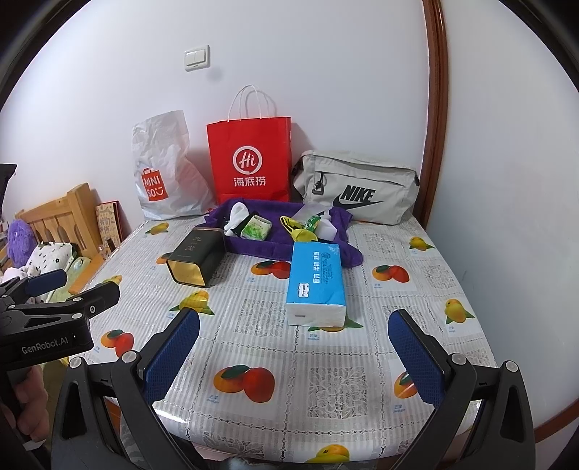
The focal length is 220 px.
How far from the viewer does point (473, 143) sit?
43.6 centimetres

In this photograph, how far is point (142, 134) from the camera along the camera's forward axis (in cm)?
43.8

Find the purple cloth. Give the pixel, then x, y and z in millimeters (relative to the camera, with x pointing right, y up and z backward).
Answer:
(274, 249), at (-41, -6, -462)

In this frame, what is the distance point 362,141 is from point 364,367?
662mm

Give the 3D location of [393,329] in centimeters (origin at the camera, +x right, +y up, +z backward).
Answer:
(5.1, -4.3, -10.2)

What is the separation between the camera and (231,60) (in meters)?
0.502

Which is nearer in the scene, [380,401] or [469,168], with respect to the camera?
[380,401]

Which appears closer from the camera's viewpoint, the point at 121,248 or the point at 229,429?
the point at 229,429

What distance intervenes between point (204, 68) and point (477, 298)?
1089 millimetres

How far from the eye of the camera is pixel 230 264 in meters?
0.459

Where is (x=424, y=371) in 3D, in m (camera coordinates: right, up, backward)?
(0.052, -0.050, -0.068)

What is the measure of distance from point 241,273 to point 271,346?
0.179 meters

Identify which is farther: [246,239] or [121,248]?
[121,248]

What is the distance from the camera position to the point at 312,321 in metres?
0.328

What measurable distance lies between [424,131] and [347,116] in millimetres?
294

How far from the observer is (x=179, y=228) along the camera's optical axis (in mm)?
585

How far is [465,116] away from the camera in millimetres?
441

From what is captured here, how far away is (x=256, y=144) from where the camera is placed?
56.0 centimetres
